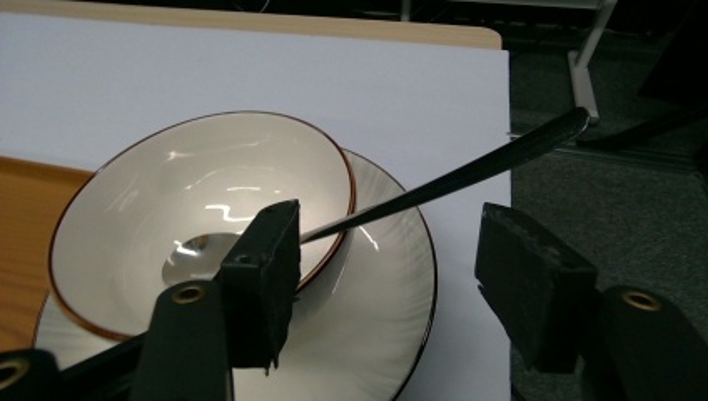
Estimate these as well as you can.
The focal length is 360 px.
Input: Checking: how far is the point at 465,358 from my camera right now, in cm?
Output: It's roughly 17.2 cm from the lens.
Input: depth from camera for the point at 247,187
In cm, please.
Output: 18.5 cm, roughly.
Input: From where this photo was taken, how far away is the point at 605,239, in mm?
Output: It's about 1027 mm away.
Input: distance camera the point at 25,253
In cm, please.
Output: That's 21.7 cm.
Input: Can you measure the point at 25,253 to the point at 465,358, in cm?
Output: The distance is about 25.7 cm.
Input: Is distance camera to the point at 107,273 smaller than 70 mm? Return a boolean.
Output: False
